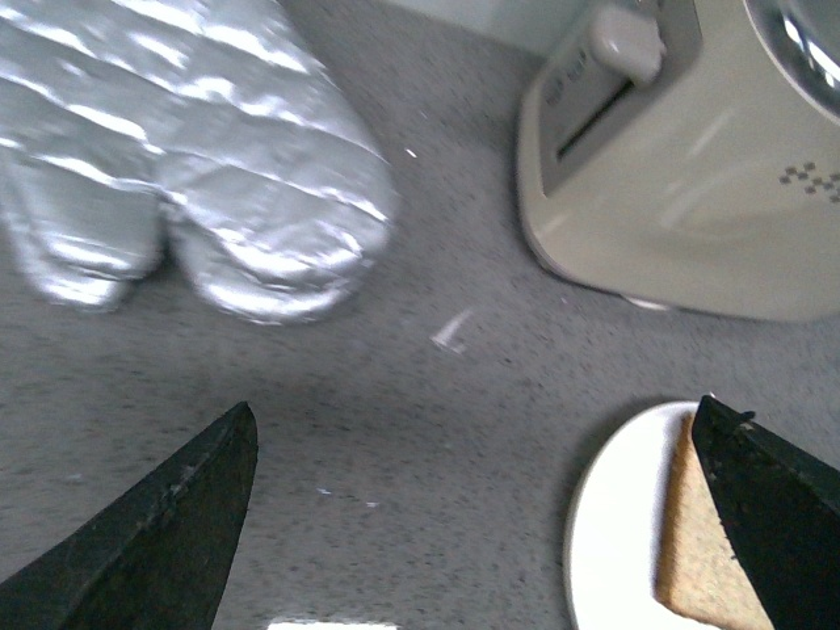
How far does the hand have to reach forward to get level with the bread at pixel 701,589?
~89 millimeters

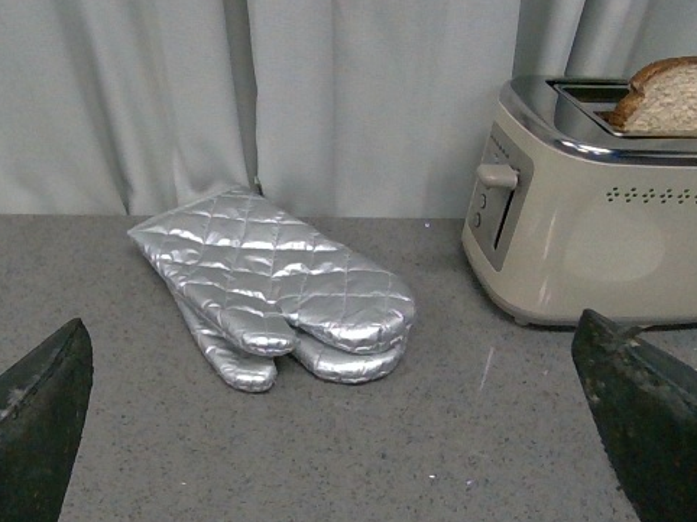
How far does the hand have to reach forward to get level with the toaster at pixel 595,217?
~307 millimeters

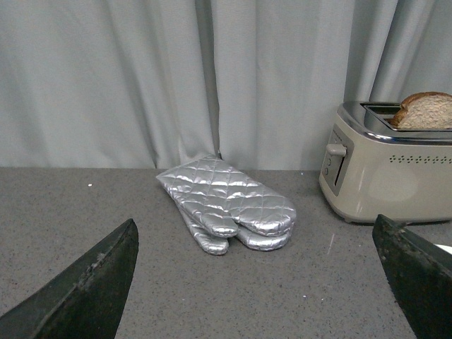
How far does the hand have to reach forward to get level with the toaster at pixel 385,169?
~307 millimeters

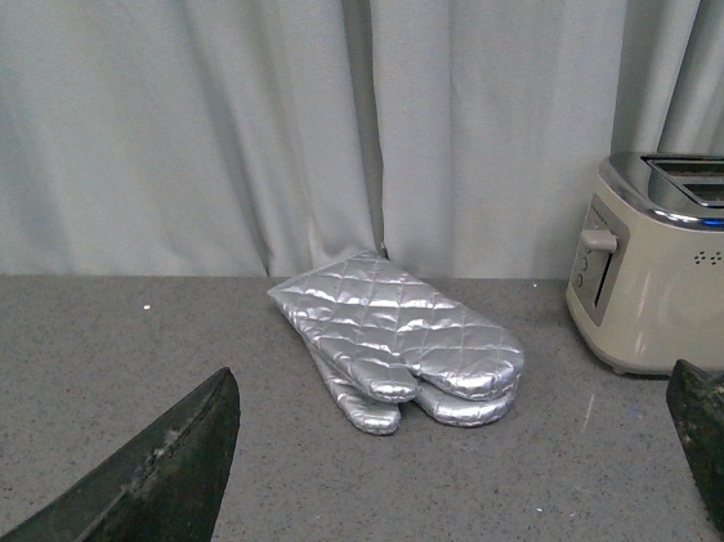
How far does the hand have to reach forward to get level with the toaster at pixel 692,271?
~306 millimeters

